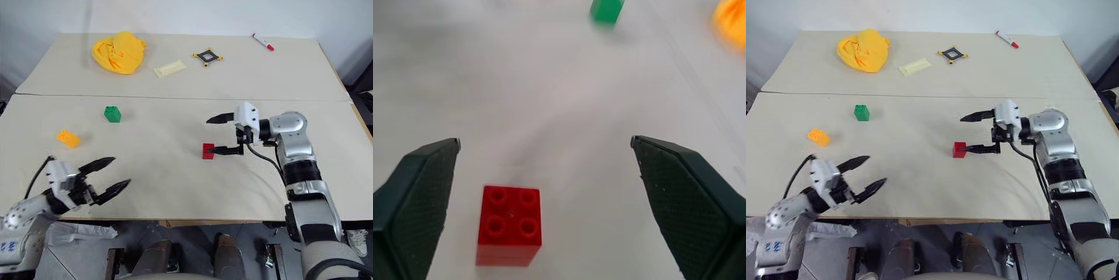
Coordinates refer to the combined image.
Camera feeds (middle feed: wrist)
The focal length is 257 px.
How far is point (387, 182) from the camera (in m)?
0.07
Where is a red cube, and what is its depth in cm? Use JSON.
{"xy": [510, 224], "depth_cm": 13.0}
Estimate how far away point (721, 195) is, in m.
0.06
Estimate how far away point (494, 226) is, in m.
0.13
